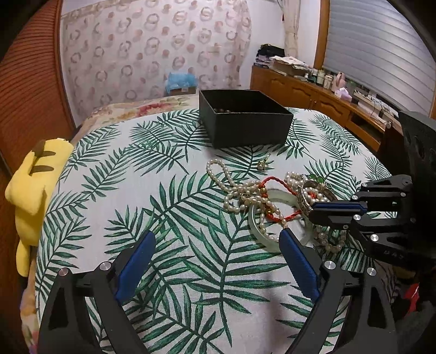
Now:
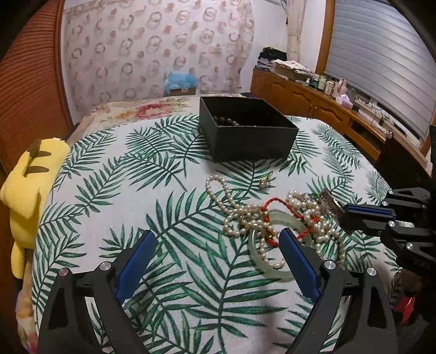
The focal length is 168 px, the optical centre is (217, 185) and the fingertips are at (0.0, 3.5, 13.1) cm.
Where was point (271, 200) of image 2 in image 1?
[269, 179]
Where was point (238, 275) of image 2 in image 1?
[239, 249]
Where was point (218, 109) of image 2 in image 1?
[217, 102]
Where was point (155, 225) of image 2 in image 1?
[158, 204]
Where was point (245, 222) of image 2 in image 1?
[245, 198]
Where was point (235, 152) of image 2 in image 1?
[233, 139]
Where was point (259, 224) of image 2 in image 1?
[258, 199]
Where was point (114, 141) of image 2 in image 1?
[118, 134]
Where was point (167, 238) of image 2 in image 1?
[169, 215]
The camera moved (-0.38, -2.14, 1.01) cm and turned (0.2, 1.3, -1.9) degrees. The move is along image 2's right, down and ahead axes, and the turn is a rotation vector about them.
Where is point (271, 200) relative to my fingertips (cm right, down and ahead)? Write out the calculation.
In image 1: (269, 179)
Lens distortion: small
Without the rotation = (269, 179) rotated by (-0.2, -1.3, 1.9) degrees = (265, 181)
Parallax in y = 181 - 200 = -19 px
Pixels from centre = 181 - 185 = -4 px
Depth = (focal length × move down - pixels from centre × move ahead) / parallax = (168 × (-2.14) - (-4) × 1.01) / (-19) = (-359.52 - (-4.04)) / (-19) = -355.48 / (-19) = 18.7 cm
Right of the camera ≈ 6.2 cm
Down from the camera ≈ 1.8 cm
Offset = (right, down, depth) - fingertips = (6.2, 1.8, 18.7) - (0.0, 3.5, 13.1) = (6.2, -1.7, 5.6) cm
Would the fingertips close on that exact spot? no
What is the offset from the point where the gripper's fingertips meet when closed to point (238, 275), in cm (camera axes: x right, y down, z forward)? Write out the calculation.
In image 1: (239, 249)
Lens distortion: too large to triangulate
Depth by eye ≈ 13.2 cm
Right of the camera ≈ 1.8 cm
Down from the camera ≈ 8.0 cm
Offset = (right, down, depth) - fingertips = (1.8, 8.0, 13.2) - (0.0, 3.5, 13.1) = (1.8, 4.5, 0.1) cm
Would the fingertips close on that exact spot? no
